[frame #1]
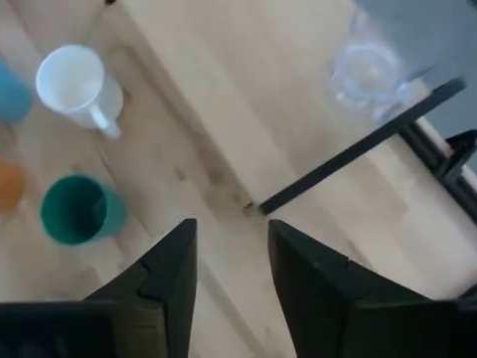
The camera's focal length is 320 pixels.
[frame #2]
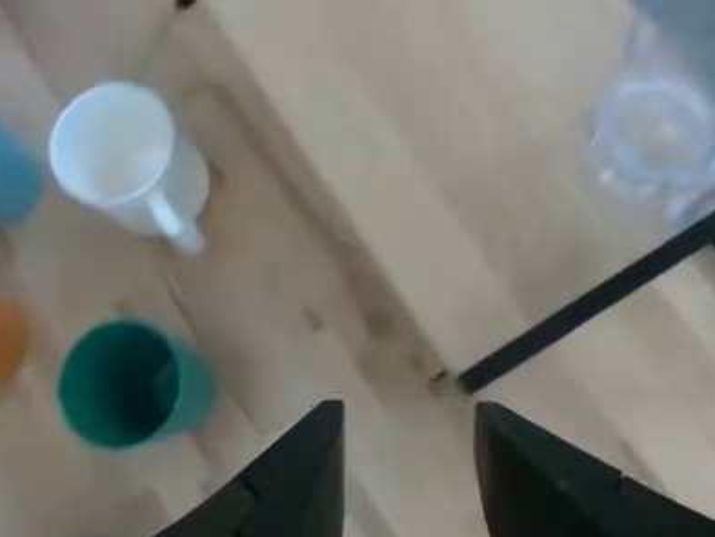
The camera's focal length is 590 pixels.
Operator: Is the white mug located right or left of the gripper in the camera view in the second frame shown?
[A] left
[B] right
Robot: A
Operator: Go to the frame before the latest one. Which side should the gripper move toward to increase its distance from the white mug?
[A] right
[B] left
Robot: A
